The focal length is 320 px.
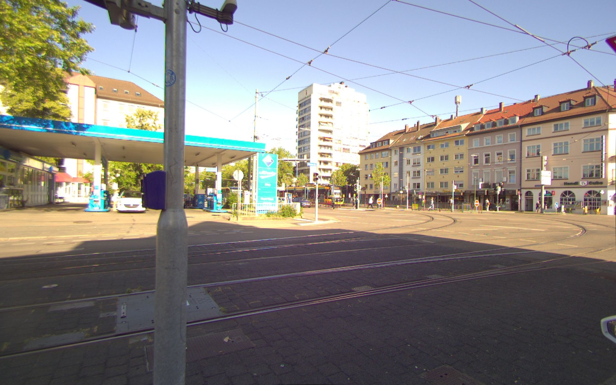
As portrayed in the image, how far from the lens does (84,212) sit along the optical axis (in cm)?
1818

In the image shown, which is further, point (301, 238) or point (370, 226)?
point (370, 226)

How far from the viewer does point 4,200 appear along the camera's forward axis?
62.6 ft

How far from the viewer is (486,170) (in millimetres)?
60026

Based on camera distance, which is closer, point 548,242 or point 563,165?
point 548,242

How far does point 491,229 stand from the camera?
535 inches

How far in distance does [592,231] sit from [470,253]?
33.4 feet

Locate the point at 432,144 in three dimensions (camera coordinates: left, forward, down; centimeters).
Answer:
(-2728, 7024, -1069)

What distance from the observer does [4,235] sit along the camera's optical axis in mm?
10977

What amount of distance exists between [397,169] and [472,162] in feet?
64.0

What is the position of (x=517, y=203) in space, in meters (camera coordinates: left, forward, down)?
(-36.10, 55.04, 1.46)

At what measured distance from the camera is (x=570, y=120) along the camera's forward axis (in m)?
48.6

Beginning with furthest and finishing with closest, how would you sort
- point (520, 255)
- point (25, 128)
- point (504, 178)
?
point (504, 178)
point (25, 128)
point (520, 255)

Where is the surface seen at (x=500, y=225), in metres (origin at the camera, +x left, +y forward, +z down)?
(-9.28, 15.39, 1.43)

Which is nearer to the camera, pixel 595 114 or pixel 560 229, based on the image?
pixel 560 229

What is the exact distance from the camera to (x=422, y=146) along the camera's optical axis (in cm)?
7275

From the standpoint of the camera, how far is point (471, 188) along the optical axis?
61.2m

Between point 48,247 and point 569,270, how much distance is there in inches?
463

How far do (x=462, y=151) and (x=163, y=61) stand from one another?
7057 centimetres

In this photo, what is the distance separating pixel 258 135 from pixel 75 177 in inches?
1235

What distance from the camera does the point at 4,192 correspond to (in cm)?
1906

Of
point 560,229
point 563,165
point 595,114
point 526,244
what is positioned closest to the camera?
point 526,244

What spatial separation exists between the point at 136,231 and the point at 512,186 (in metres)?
59.4
